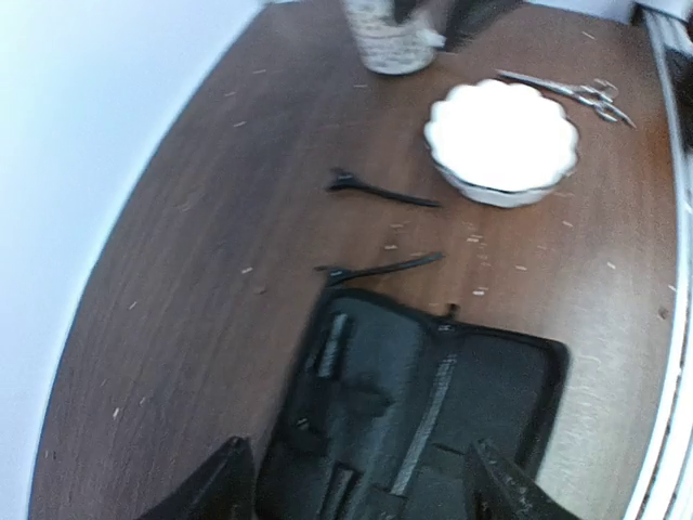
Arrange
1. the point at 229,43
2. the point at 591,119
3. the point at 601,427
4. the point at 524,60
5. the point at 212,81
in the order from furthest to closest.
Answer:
the point at 229,43 > the point at 212,81 > the point at 524,60 > the point at 591,119 > the point at 601,427

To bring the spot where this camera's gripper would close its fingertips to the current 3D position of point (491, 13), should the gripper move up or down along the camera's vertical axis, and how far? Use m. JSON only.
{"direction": "up", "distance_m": 0.196}

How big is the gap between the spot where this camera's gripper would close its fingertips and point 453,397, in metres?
0.19

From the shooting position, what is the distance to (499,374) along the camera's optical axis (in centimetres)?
25.1

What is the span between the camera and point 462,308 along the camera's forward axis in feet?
0.97

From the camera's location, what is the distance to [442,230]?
325 mm

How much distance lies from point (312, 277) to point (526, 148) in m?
0.23

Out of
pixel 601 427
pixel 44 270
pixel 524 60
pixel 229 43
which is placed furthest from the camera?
pixel 229 43

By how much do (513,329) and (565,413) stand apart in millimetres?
83

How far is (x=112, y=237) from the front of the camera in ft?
1.53

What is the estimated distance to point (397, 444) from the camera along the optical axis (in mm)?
264

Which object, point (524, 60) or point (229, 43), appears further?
point (229, 43)

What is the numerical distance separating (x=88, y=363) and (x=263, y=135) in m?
0.39

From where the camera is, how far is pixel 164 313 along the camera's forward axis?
15.16 inches

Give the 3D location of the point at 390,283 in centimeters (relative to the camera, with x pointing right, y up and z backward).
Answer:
(3.1, -1.1, -32.1)

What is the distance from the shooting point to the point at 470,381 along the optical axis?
0.26 meters

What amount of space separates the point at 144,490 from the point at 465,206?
462 millimetres

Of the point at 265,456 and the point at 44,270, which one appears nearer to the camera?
the point at 265,456

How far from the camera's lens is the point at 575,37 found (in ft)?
1.19

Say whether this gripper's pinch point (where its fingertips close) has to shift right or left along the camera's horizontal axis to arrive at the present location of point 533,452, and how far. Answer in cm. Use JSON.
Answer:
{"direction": "right", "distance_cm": 12.2}

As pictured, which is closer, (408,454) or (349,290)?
(408,454)

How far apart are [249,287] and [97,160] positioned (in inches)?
13.79

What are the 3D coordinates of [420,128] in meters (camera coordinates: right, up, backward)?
(0.070, 0.154, -0.371)

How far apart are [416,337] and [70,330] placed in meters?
0.51

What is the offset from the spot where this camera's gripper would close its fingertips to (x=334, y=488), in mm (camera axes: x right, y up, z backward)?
(-19, -122, -166)

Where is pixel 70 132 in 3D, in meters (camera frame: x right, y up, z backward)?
(-0.412, 0.200, -0.390)

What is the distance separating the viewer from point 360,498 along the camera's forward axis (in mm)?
255
